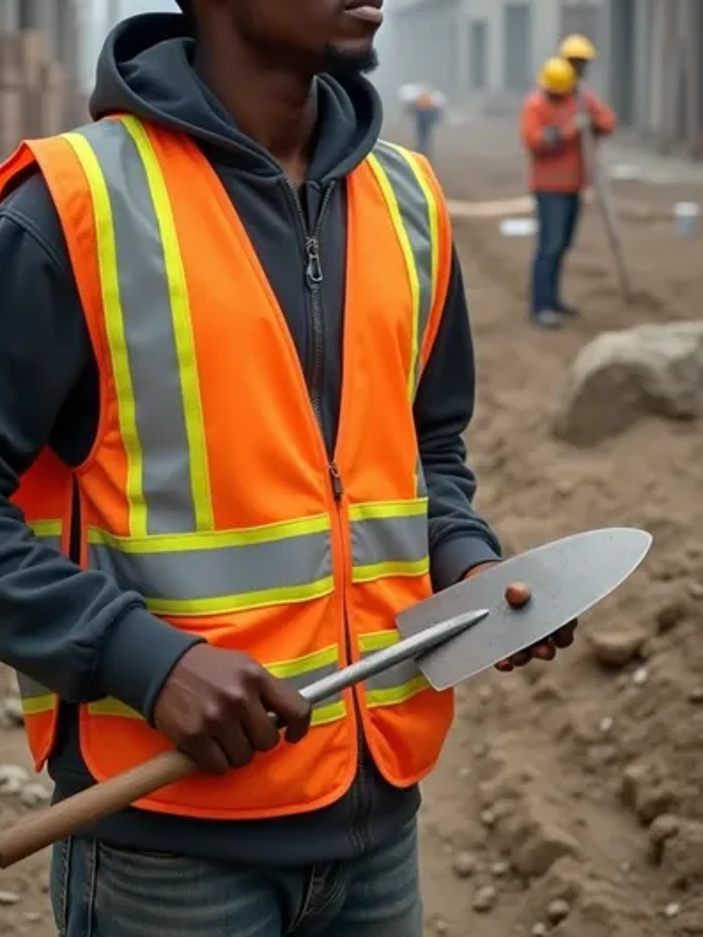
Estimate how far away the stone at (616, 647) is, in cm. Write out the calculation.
Edge pixels: (587, 644), (647, 642)
Physical size ≈ 16.8 cm
Size in pixels = √((647 − 587)² + (644 − 642)²) = 60 px
Focal length ≈ 1620 px
Depth = focal length × physical size / size in pixels = 1620 × 16.8 / 60 = 453.6 cm
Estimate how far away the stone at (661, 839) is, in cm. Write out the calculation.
Edge pixels: (678, 816), (652, 861)
Physical size ≈ 11.3 cm
Size in pixels = √((678 − 652)² + (861 − 816)²) = 52 px
Depth = focal length × physical size / size in pixels = 1620 × 11.3 / 52 = 352.0 cm
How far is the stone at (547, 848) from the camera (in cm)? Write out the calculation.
Edge pixels: (515, 870), (570, 836)
Physical size ≈ 14.6 cm
Size in pixels = √((570 − 515)² + (870 − 836)²) = 65 px
Depth = focal length × physical size / size in pixels = 1620 × 14.6 / 65 = 363.9 cm
